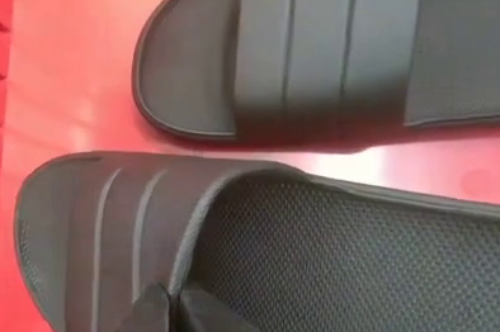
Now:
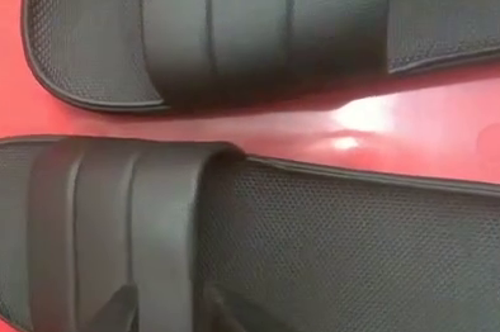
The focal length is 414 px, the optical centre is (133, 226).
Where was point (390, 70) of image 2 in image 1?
[406, 124]
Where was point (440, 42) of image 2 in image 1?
[439, 108]
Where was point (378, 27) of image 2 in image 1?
[402, 93]
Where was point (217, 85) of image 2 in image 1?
[283, 124]
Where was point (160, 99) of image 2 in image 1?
[233, 132]
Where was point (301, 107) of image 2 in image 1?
[334, 147]
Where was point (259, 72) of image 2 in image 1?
[316, 117]
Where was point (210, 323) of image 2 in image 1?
on the gripper
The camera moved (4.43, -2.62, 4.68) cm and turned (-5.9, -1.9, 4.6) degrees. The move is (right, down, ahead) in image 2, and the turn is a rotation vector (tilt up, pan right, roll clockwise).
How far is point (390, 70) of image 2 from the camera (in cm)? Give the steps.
Same point in image 1: (406, 124)
Lens distortion: small
Without the rotation = (406, 124) rotated by (5.9, 1.9, -4.6) degrees = (425, 51)
Disparity in x = 425 - 390 = 35 px
Pixels from centre = 425 - 133 = 292 px
Depth = (focal length * move right - pixels from centre * move ahead) / disparity = (414 * 4.43 - 292 * 4.68) / 35 = (1834.02 - 1366.56) / 35 = 467.46 / 35 = 13.4 cm
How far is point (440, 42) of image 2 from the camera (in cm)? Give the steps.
Same point in image 1: (439, 108)
Lens distortion: small
Without the rotation = (439, 108) rotated by (5.9, 1.9, -4.6) degrees = (461, 30)
Disparity in x = 461 - 440 = 21 px
Pixels from centre = 461 - 133 = 328 px
Depth = (focal length * move right - pixels from centre * move ahead) / disparity = (414 * 4.43 - 328 * 4.68) / 21 = (1834.02 - 1535.04) / 21 = 298.98 / 21 = 14.2 cm
